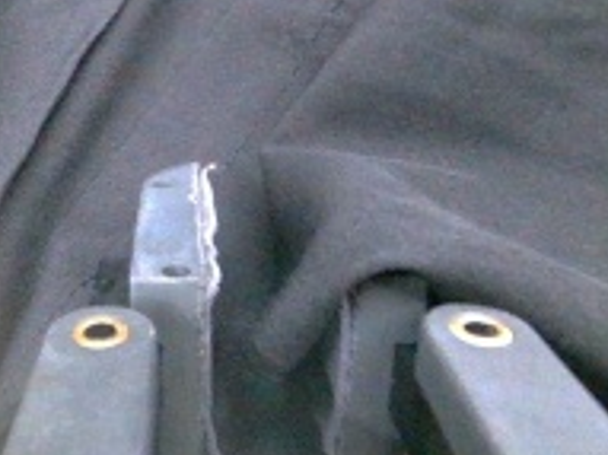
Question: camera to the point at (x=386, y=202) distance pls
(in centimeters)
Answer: 10.4 cm

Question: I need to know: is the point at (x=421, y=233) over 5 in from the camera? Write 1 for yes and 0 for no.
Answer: 0

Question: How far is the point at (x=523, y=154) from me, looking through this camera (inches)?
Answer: 5.8 in

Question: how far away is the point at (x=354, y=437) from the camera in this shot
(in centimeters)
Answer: 9.3 cm

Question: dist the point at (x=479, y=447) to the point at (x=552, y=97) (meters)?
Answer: 0.097 m

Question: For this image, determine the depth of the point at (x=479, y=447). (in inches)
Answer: 2.7 in

